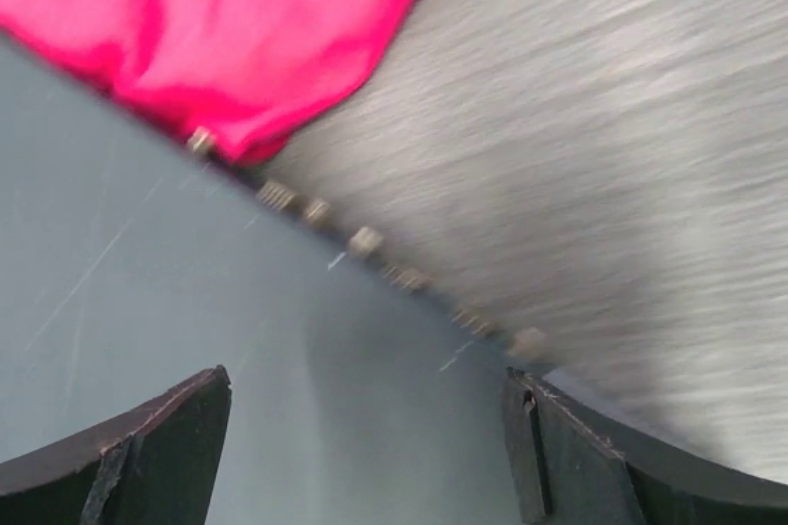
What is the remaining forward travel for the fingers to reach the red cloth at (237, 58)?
0.144 meters
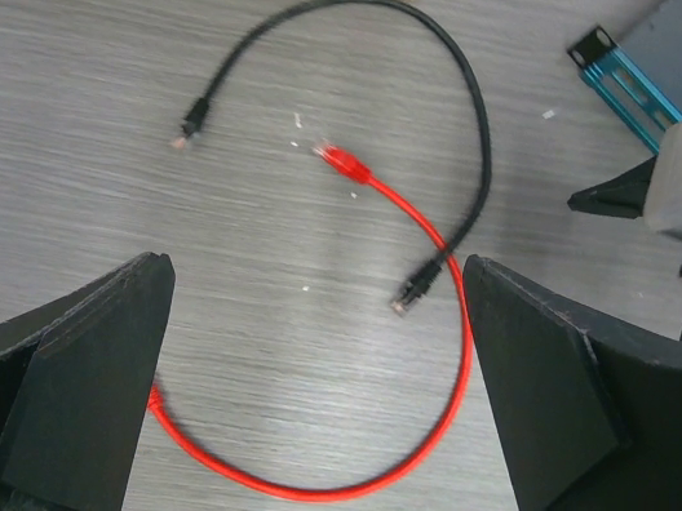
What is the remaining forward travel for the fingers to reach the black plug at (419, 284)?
0.096 meters
